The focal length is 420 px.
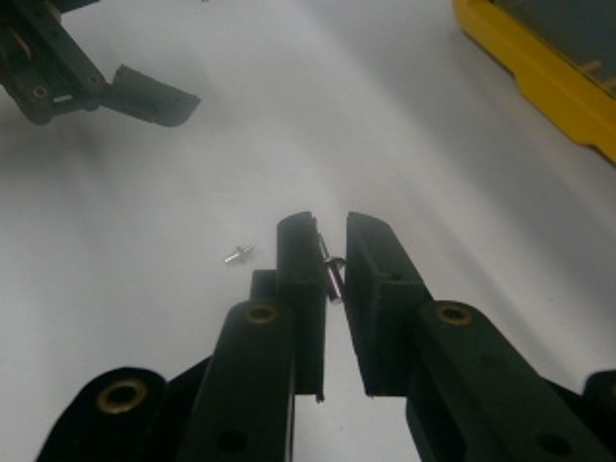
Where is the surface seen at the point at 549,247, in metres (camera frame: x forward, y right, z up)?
(0.219, 0.124, -0.008)

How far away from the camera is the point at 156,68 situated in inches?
12.03

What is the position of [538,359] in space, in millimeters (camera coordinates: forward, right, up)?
(194, 105, -58)

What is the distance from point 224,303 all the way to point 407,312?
0.510ft

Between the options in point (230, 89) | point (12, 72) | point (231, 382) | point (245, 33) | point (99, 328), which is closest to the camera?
point (231, 382)

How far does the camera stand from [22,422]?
0.196 meters

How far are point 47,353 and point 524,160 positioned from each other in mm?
282

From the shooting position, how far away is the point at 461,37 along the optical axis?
0.971 feet

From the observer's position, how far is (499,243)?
0.728 ft

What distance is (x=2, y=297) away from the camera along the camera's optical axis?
227mm

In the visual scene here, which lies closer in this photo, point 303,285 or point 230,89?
point 303,285

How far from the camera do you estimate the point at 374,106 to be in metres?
0.273

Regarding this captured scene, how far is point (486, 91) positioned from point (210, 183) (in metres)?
0.184

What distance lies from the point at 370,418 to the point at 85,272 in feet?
0.560

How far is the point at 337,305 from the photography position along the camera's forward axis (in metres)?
0.212

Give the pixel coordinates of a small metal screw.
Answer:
(332, 282)

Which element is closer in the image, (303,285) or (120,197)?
(303,285)

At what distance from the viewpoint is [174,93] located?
197 mm
